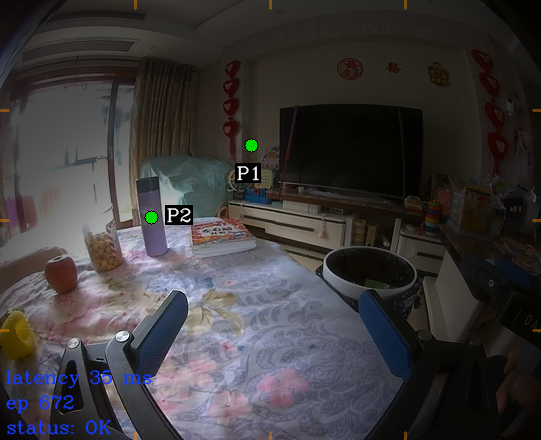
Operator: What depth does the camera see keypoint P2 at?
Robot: Roughly 42.6 centimeters.
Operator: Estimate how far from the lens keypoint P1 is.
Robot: Its depth is about 205.4 centimeters.
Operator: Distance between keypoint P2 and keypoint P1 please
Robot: Best guess: 185.0 centimeters.
